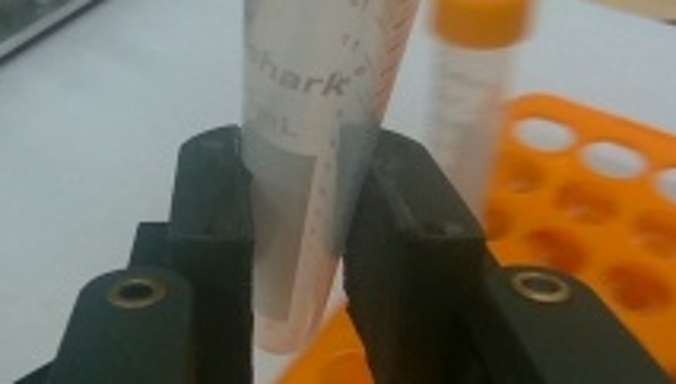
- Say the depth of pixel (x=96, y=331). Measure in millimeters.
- 65 millimeters
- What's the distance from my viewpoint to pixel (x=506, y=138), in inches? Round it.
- 9 inches
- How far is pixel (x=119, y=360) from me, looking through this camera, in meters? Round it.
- 0.06 meters
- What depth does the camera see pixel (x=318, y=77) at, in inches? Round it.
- 3 inches
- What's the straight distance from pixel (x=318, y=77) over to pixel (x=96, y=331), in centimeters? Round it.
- 3 centimeters
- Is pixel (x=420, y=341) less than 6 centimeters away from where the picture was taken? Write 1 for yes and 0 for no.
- 0
